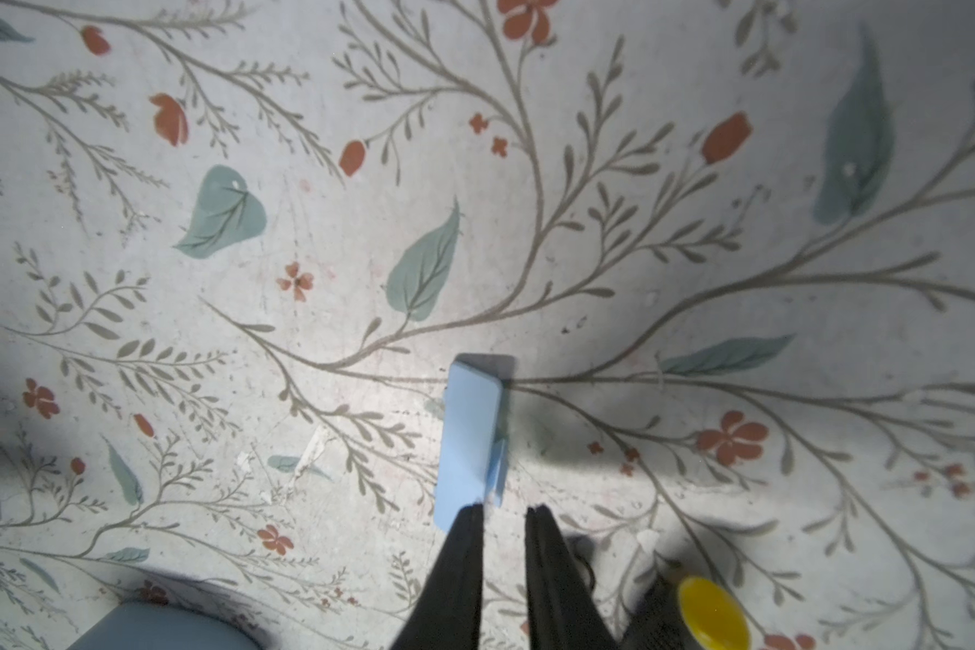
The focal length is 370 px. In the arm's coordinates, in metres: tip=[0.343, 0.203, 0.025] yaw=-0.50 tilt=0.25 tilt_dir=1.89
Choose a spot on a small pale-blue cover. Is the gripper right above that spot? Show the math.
Small pale-blue cover: at (470, 443)
Spot straight below the gripper: (521, 473)
Error right in the picture ≈ -0.015 m
Error up in the picture ≈ 0.011 m
Picture right, in the arm's axes = (cos(yaw), sin(yaw)) = (cos(-0.50), sin(-0.50)) = (0.878, -0.479)
Picture up, in the arm's axes = (-sin(yaw), cos(yaw)) = (0.479, 0.878)
Move = error right · picture right + error up · picture up = -0.015 · (0.878, -0.479) + 0.011 · (0.479, 0.878) = (-0.008, 0.017) m
Goal = tip + move = (0.343, 0.203) + (-0.008, 0.017) = (0.335, 0.220) m
Distance to move = √((-0.008)² + 0.017²) = 0.019 m
Lined up (within 0.02 m)? 0.019 < 0.02, so yes
